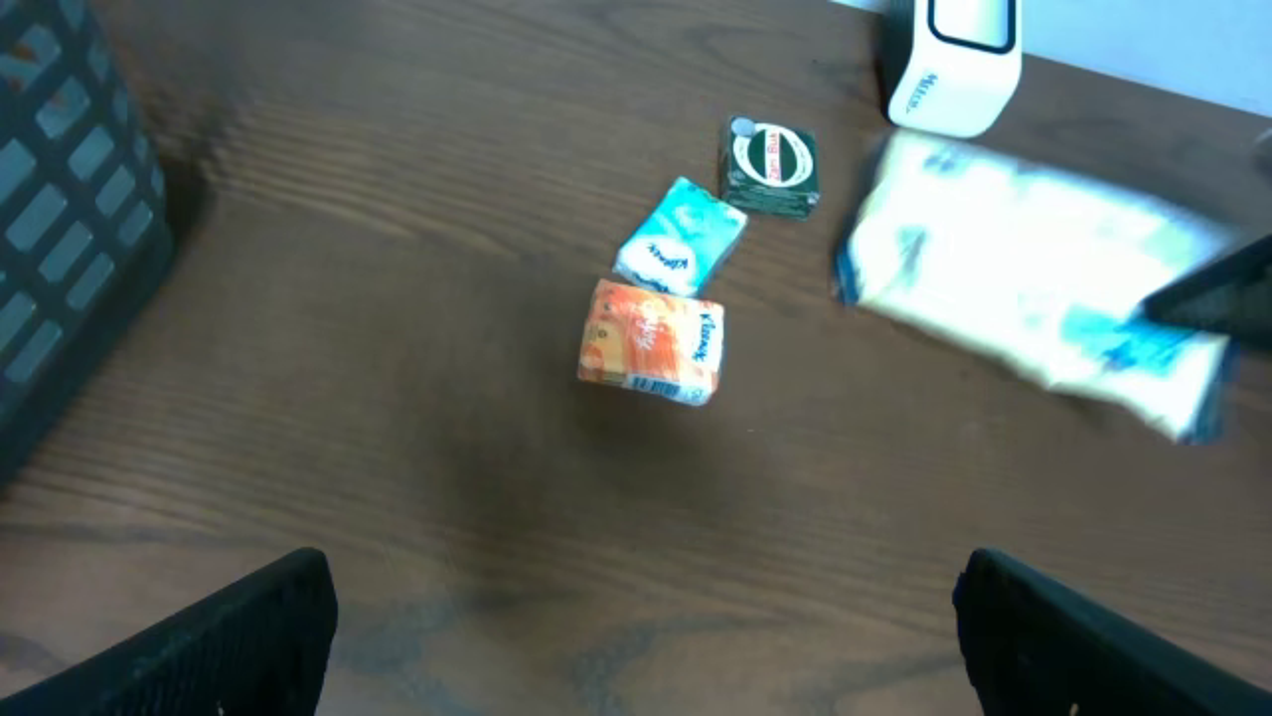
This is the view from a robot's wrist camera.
Operator: Tell me whether the light-blue packet needs to go down or up in the image to reach the white scanner.
Robot: Up
Operator: Horizontally in the image, is the light-blue packet on the left or the right of the white scanner?
Robot: Left
Operator: Reply with right or left: which side of the small barcode is the white scanner on in the image?
Robot: Right
Operator: On screen, must the light-blue packet move down or up to reach the small barcode?
Robot: Down
